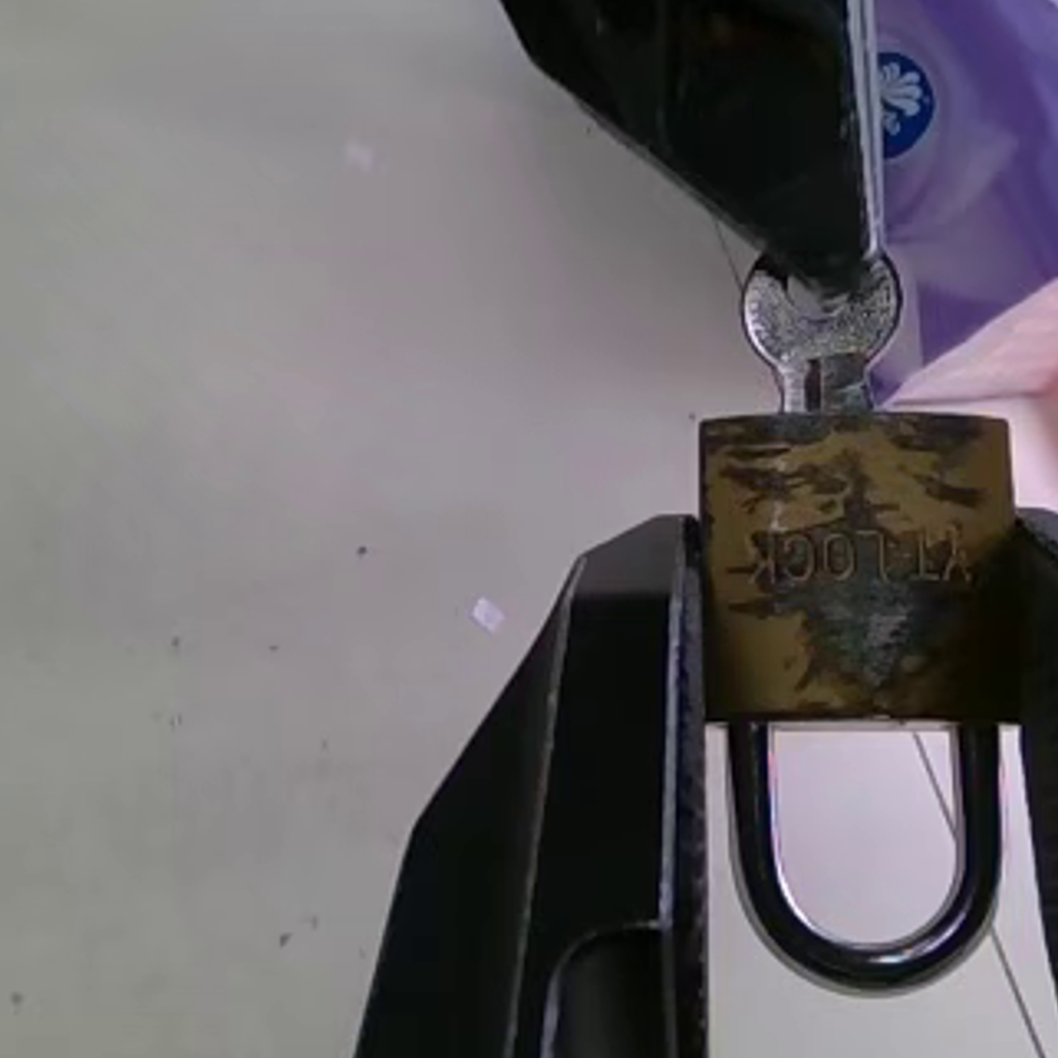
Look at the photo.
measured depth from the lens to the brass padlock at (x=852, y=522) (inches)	4
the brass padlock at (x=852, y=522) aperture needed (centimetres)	2
